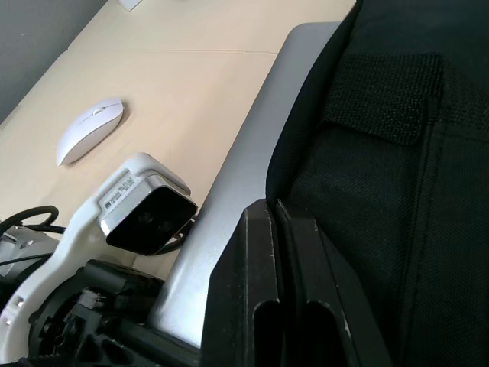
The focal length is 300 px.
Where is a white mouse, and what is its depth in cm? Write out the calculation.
Position in the image: (90, 128)
Edges: (56, 159), (120, 101)
Size in pixels = sqrt((120 - 56)**2 + (159 - 101)**2) = 86 px
True size ~ 10.3 cm
Depth = focal length * true size / size in pixels = 300 * 10.3 / 86 = 35.9 cm
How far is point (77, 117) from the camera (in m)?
0.411
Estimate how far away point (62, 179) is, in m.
0.344
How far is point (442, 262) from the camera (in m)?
0.077
